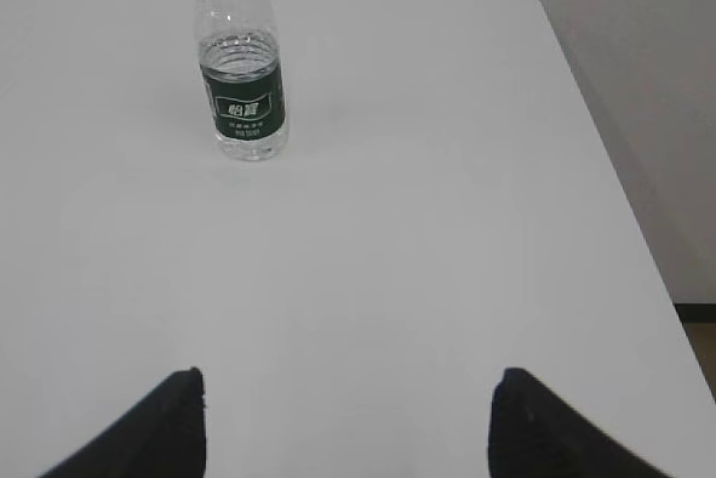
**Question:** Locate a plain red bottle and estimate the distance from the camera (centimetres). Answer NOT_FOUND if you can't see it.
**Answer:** NOT_FOUND

